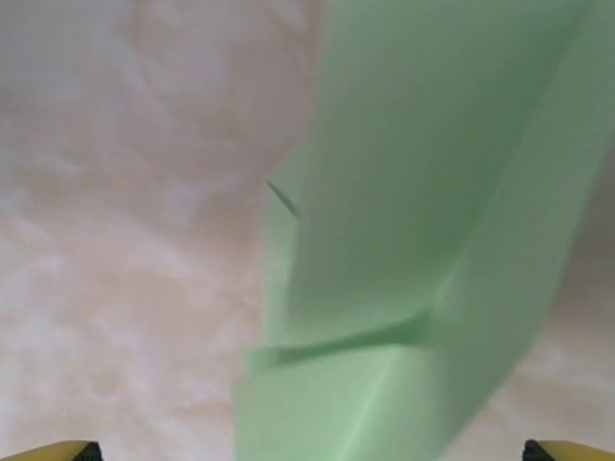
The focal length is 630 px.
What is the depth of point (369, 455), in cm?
17.1
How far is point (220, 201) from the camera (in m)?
0.184
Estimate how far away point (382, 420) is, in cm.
17.0
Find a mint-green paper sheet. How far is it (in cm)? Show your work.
Location: (480, 69)
Edges: (266, 222), (551, 298)
Span in the image = √((551 − 266)² + (298 − 222)²) = 295 px
True span ≈ 7.9 cm
Depth = focal length × true span / span in the image = 630 × 7.9 / 295 = 16.9 cm
